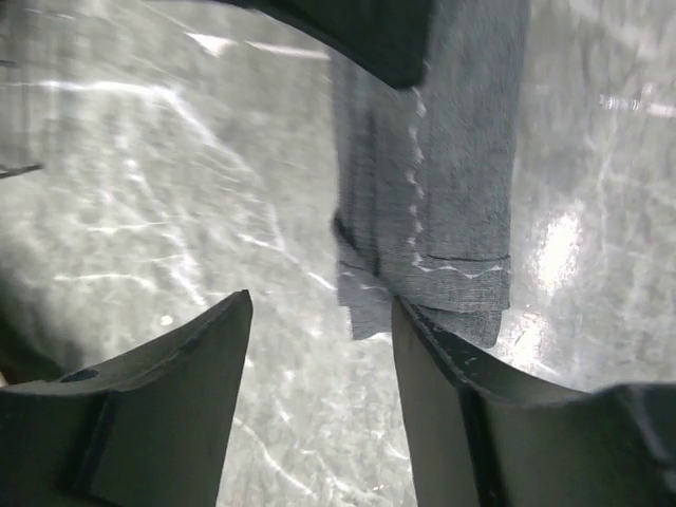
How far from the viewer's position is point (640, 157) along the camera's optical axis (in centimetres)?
19.6

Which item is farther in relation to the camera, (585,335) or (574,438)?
(585,335)

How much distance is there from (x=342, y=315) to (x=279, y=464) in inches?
4.84

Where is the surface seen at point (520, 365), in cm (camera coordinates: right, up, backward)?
(10.4, -6.2, -23.2)

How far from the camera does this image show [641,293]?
0.685 ft

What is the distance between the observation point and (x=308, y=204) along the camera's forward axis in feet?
0.79

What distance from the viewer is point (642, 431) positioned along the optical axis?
0.03 meters

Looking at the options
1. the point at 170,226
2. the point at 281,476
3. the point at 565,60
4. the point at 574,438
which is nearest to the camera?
the point at 574,438

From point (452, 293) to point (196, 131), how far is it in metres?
0.17

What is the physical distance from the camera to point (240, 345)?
0.447 feet

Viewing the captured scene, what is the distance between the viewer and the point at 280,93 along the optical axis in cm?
22.9

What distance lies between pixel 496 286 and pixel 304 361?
0.13m

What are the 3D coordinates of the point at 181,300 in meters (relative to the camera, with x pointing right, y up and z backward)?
(-0.104, -0.030, -0.275)

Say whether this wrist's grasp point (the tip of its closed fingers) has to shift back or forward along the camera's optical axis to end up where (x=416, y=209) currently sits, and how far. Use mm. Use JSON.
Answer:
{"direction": "forward", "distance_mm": 55}

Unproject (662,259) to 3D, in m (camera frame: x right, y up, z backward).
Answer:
(0.162, -0.002, -0.203)

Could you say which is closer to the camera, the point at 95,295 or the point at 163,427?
the point at 163,427

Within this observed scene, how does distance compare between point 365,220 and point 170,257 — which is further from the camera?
point 170,257

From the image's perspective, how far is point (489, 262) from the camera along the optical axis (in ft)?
0.66

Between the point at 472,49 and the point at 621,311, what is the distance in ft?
0.50

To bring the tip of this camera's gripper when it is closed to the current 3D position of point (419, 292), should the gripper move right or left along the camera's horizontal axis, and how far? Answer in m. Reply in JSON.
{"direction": "right", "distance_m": 0.048}

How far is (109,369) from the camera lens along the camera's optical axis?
8.1cm

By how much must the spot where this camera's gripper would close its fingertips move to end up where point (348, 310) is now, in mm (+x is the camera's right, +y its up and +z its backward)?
(12, -13, -89)

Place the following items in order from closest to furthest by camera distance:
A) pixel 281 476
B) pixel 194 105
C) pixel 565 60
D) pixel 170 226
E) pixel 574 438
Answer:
pixel 574 438, pixel 565 60, pixel 194 105, pixel 170 226, pixel 281 476

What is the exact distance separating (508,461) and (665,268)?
206 mm

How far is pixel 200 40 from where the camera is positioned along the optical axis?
0.23 metres

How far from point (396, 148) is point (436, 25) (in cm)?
5.6

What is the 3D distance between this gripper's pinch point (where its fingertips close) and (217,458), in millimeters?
59
